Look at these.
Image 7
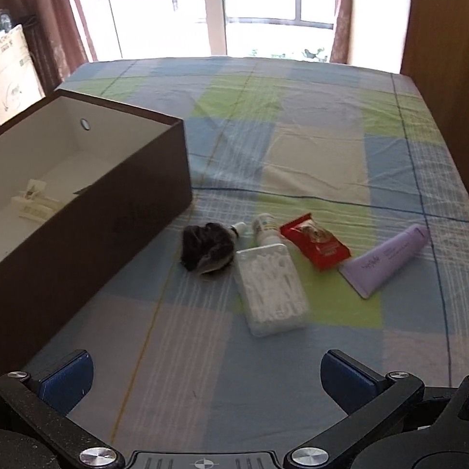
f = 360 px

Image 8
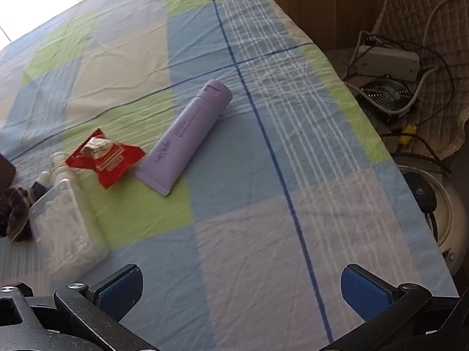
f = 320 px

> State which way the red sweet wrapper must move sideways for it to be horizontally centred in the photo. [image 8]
Right
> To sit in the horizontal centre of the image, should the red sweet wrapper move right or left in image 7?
Left
